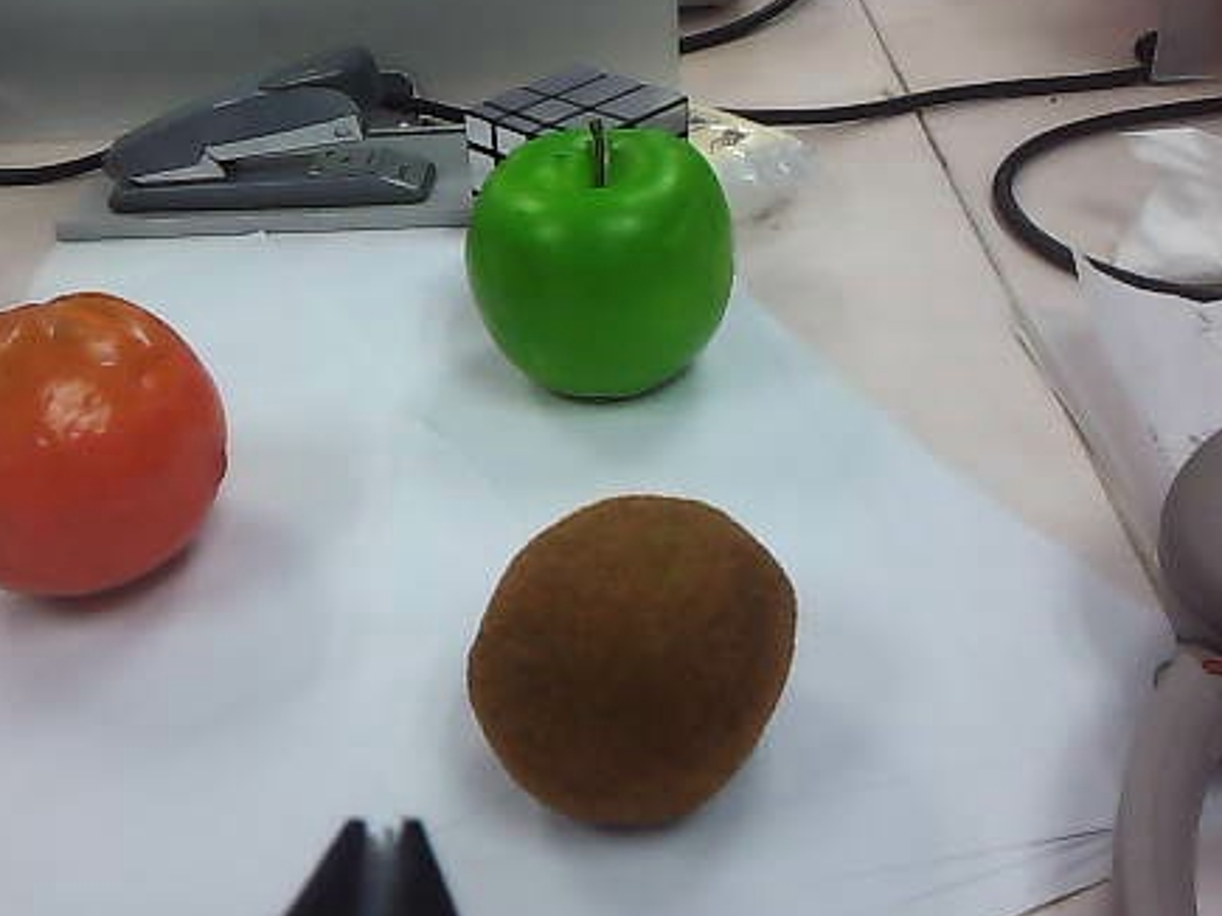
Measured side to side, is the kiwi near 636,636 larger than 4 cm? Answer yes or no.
yes
